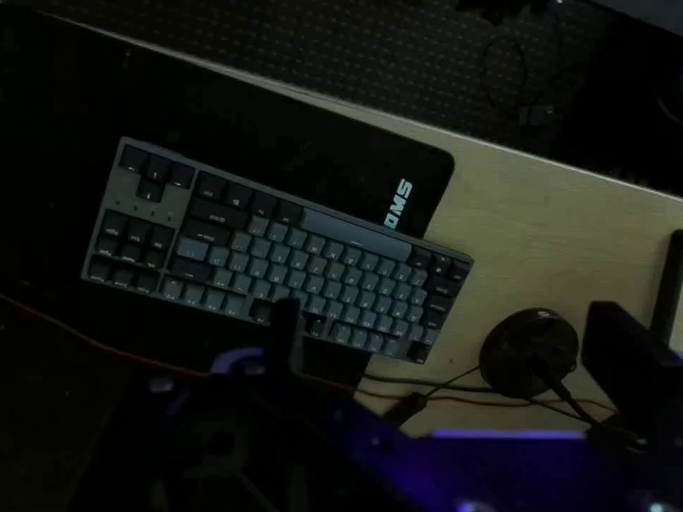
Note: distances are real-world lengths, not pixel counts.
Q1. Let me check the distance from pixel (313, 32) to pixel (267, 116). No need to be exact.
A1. Measured in 3D, the distance from pixel (313, 32) to pixel (267, 116) is 95 centimetres.

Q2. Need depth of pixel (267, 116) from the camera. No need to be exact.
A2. The range from the camera to pixel (267, 116) is 45 centimetres.

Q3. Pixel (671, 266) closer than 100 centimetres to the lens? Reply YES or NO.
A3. YES.

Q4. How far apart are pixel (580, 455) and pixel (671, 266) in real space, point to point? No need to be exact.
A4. The distance separating pixel (580, 455) and pixel (671, 266) is roughly 64 centimetres.

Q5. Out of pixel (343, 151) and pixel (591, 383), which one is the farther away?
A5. Of pixel (343, 151) and pixel (591, 383), the camera is farther from pixel (591, 383).

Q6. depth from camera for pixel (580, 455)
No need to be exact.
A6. Looking through the camera, pixel (580, 455) is about 9 centimetres away.

